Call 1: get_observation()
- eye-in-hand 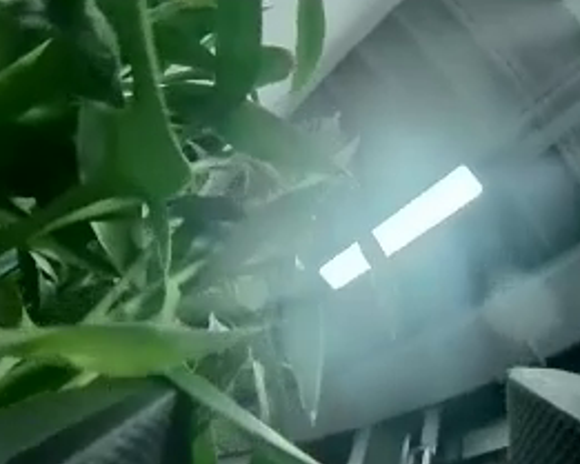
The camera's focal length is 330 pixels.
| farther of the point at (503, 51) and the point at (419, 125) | the point at (419, 125) |
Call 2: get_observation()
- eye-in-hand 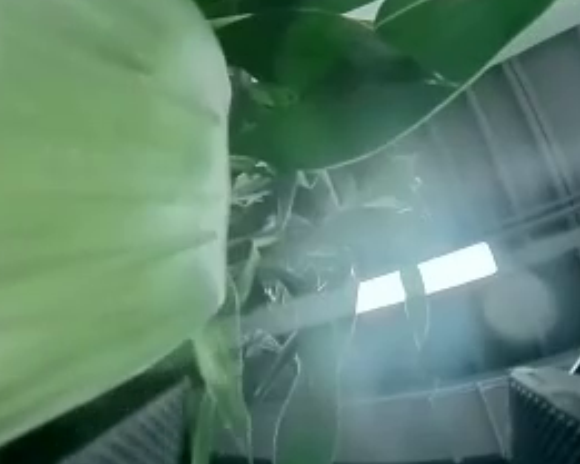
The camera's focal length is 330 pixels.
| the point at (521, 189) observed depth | 6ft |
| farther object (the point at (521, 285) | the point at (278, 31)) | the point at (521, 285) |
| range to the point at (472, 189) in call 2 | 6ft |
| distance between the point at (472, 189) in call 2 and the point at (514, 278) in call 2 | 2ft |
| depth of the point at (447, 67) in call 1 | 5ft |
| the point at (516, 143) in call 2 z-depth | 5ft |
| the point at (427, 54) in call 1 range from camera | 5ft |
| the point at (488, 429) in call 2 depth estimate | 6ft |
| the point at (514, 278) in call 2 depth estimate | 6ft |
